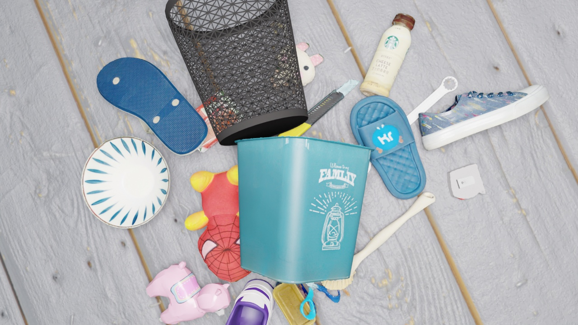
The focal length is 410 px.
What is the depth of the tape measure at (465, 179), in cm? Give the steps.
Opposite edges: (450, 188), (481, 178)
Physical size across the line of sight ≈ 6.3 cm
Size in pixels = √((481 - 450)² + (188 - 178)²) = 33 px
Depth = focal length × physical size / size in pixels = 410 × 6.3 / 33 = 78.3 cm
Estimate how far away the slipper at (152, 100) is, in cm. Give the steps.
Opposite edges: (105, 65), (204, 140)
Physical size across the line of sight ≈ 24.7 cm
Size in pixels = √((204 - 105)² + (140 - 65)²) = 124 px
Depth = focal length × physical size / size in pixels = 410 × 24.7 / 124 = 81.7 cm
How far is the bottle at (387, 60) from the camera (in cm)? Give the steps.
Opposite edges: (407, 14), (372, 95)
Physical size across the line of sight ≈ 17.0 cm
Size in pixels = √((407 - 372)² + (95 - 14)²) = 88 px
Depth = focal length × physical size / size in pixels = 410 × 17.0 / 88 = 79.2 cm
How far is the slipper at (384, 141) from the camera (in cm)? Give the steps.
Opposite edges: (361, 99), (420, 193)
Physical size across the line of sight ≈ 20.7 cm
Size in pixels = √((420 - 361)² + (193 - 99)²) = 111 px
Depth = focal length × physical size / size in pixels = 410 × 20.7 / 111 = 76.5 cm
